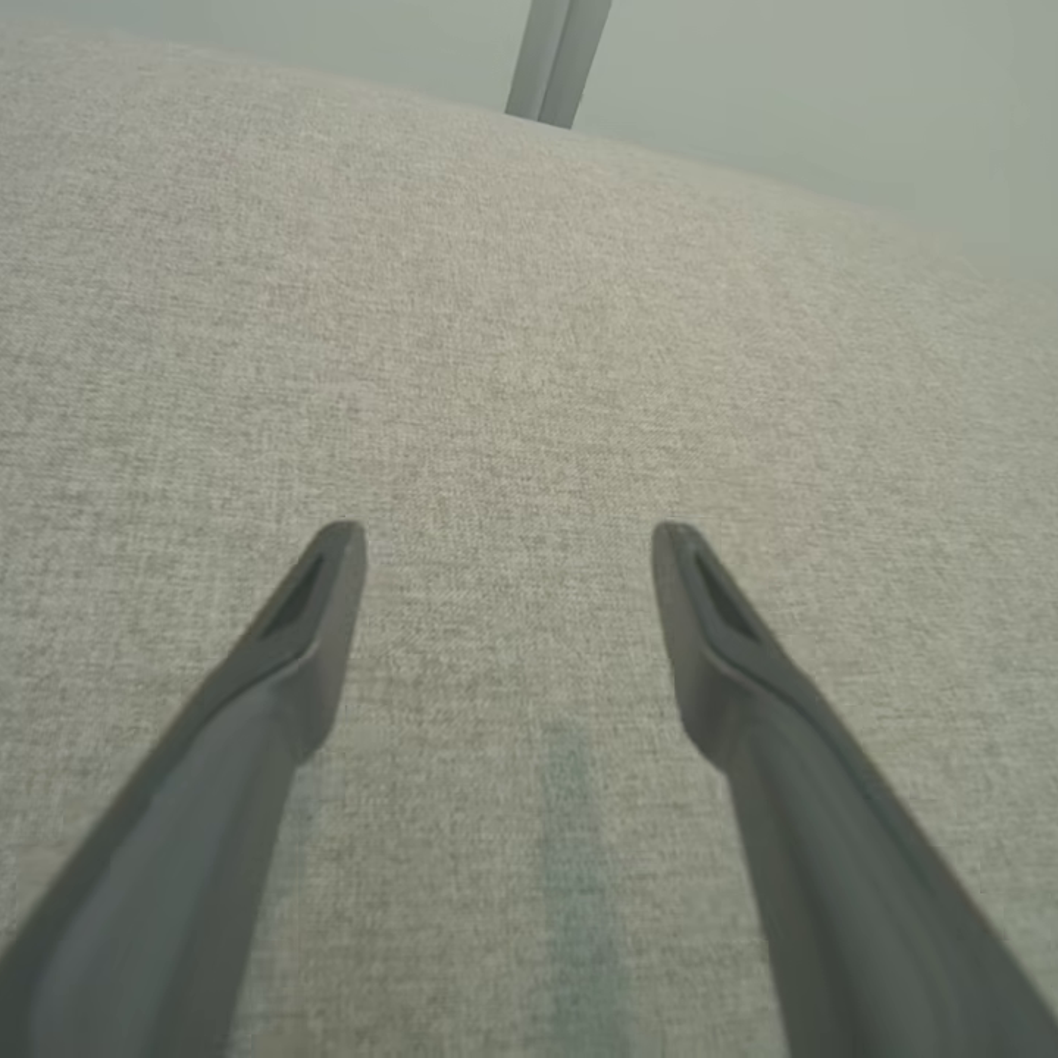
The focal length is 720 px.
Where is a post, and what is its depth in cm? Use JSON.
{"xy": [554, 58], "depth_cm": 62.9}
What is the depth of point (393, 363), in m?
0.183
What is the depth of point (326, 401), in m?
0.169
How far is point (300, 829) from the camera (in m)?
0.113
